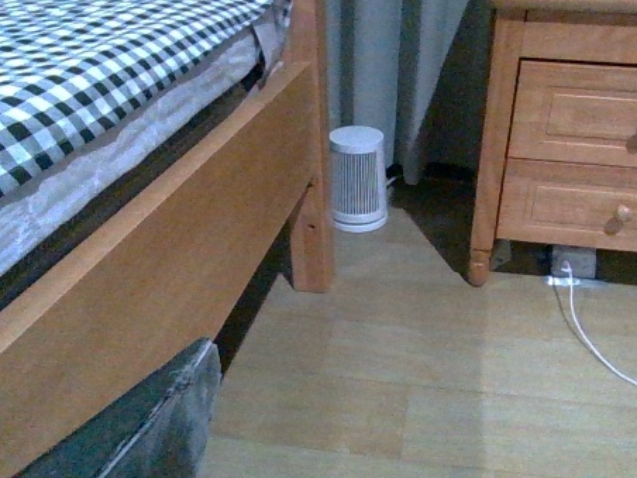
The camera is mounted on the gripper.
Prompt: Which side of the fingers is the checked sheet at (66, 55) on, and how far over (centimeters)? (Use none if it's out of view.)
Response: left: 22.2

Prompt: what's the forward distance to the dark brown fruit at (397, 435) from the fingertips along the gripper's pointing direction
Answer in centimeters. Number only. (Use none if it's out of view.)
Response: none

